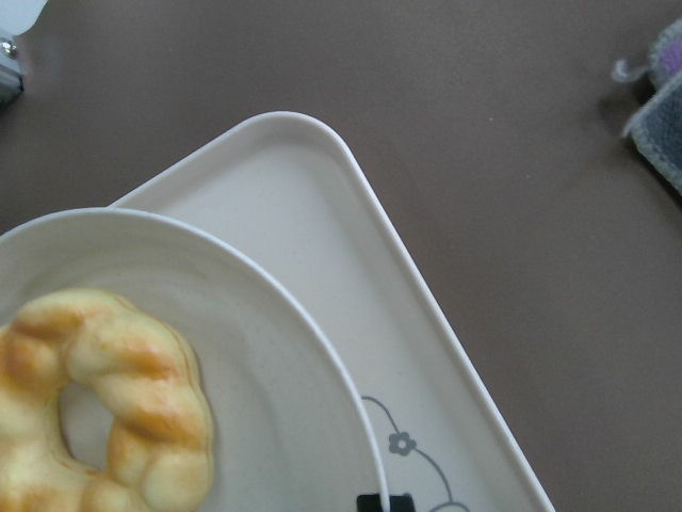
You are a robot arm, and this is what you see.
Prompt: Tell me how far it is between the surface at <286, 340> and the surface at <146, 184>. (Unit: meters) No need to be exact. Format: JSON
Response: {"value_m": 0.11}

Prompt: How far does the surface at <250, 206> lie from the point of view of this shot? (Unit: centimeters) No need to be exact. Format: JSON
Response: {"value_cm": 22}

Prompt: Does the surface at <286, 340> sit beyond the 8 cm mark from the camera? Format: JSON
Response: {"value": true}

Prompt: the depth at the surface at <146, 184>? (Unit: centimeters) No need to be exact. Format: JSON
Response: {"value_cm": 23}

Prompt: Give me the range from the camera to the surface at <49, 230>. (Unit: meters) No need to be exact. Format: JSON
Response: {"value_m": 0.17}

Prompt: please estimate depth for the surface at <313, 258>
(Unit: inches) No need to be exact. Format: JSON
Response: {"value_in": 8}

